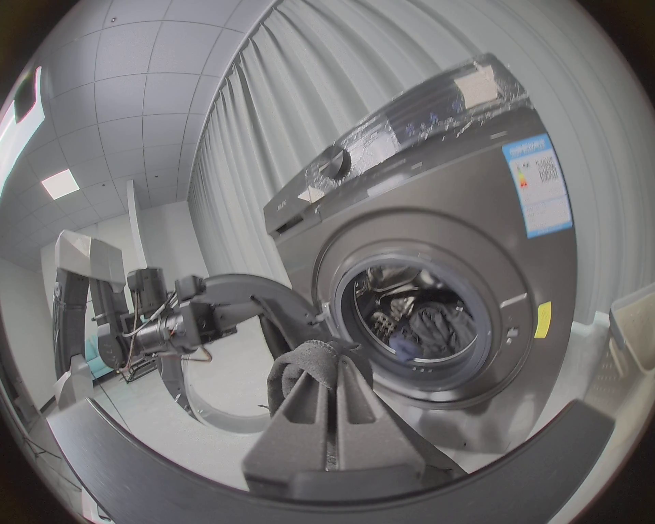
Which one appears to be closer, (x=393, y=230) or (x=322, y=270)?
(x=393, y=230)

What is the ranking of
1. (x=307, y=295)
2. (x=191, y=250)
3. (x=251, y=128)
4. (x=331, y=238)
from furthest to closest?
(x=191, y=250) → (x=251, y=128) → (x=307, y=295) → (x=331, y=238)

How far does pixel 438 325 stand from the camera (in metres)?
0.438

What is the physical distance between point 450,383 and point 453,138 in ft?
1.357

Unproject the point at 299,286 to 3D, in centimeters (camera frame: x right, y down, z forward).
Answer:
(-8.1, 7.1, 49.3)

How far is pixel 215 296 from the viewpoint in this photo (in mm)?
346

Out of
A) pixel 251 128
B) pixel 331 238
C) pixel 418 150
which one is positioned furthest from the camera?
pixel 251 128

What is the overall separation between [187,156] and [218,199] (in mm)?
1514

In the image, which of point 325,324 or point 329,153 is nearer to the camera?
point 329,153

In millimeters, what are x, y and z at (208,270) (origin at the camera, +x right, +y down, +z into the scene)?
(-2670, 191, 3519)

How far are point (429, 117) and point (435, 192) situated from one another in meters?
0.099

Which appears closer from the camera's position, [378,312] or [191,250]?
[378,312]

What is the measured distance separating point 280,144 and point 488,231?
4.161ft

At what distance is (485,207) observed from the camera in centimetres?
16.6

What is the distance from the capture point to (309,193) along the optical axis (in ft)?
1.121

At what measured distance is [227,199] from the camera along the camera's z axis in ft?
5.956

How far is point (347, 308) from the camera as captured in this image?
0.430 m

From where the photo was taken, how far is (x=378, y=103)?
62.2 cm

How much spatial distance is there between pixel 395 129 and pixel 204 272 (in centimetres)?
434.6

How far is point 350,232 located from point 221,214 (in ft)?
7.635

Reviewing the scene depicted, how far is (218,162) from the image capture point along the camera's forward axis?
180.8 cm

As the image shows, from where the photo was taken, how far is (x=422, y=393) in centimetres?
32.2

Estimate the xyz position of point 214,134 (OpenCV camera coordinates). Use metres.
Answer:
(-1.476, -1.651, 1.761)
